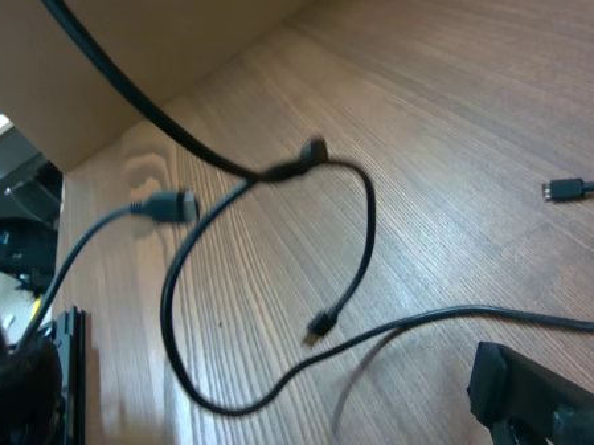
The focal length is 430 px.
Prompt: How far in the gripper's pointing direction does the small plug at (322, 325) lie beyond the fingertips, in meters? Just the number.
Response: 0.221

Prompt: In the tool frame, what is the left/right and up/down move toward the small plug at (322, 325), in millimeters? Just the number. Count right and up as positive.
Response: [39, -175]

